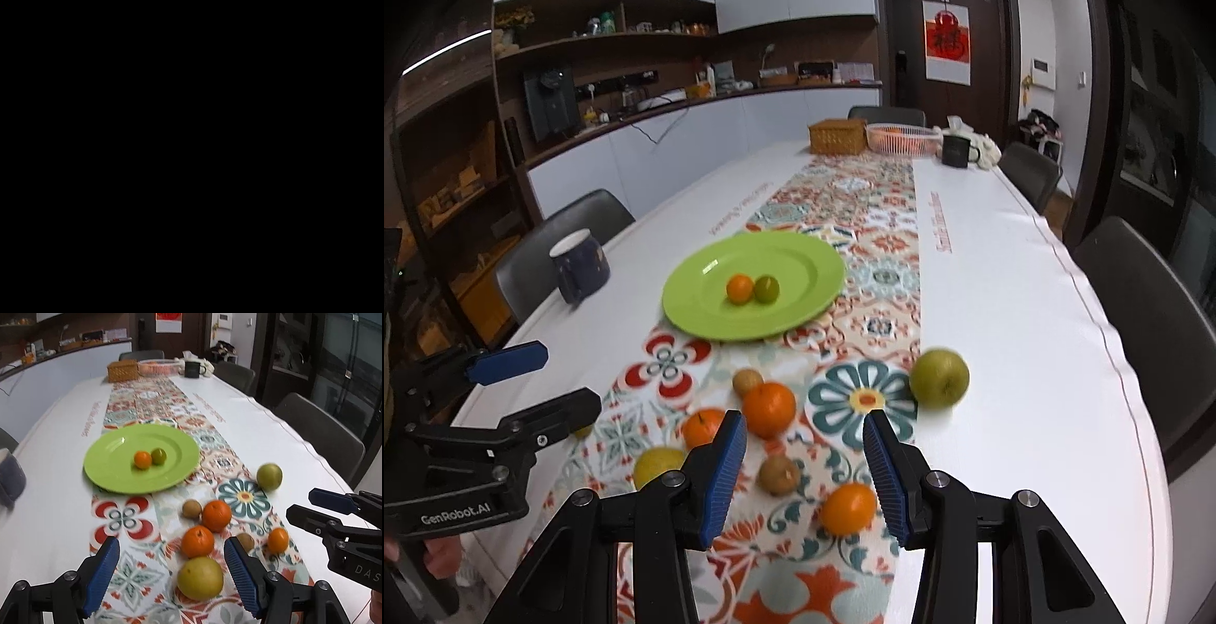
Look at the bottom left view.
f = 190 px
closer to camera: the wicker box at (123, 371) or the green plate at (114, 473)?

the green plate

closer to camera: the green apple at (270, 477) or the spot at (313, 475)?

the green apple at (270, 477)

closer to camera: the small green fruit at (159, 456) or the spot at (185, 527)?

the spot at (185, 527)

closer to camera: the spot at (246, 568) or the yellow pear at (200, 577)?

the spot at (246, 568)

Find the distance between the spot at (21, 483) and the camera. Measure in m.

0.251 metres

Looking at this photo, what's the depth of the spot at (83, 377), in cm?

157.1 centimetres

